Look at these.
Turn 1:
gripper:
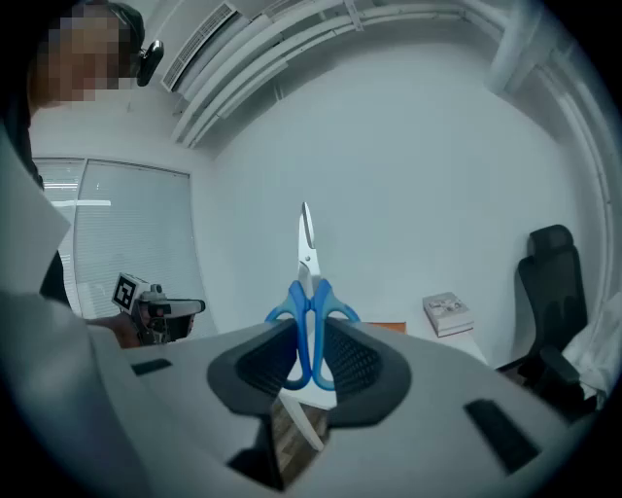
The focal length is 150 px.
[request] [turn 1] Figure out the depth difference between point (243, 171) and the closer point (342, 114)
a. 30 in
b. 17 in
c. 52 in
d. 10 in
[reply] b. 17 in
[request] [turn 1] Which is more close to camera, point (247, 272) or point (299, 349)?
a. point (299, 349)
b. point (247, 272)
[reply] a. point (299, 349)
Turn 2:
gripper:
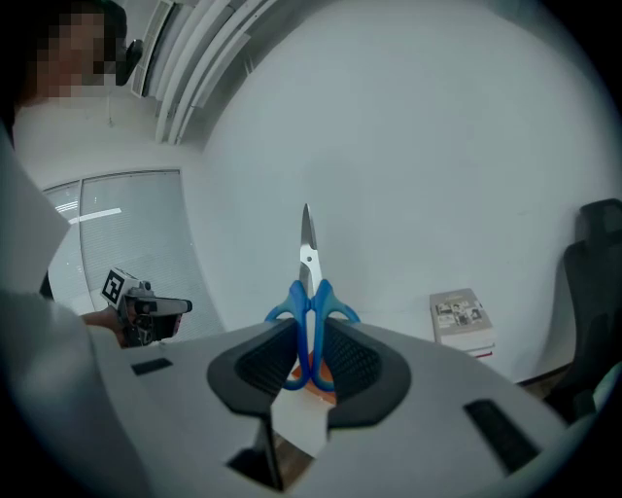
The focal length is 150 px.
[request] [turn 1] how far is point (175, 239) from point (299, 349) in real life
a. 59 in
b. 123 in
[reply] a. 59 in
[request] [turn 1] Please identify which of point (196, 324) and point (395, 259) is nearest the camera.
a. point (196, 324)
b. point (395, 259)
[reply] b. point (395, 259)
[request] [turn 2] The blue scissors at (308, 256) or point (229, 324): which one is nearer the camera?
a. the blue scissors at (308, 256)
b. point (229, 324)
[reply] a. the blue scissors at (308, 256)
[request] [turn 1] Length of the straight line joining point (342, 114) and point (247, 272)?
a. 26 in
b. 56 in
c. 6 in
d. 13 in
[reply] b. 56 in
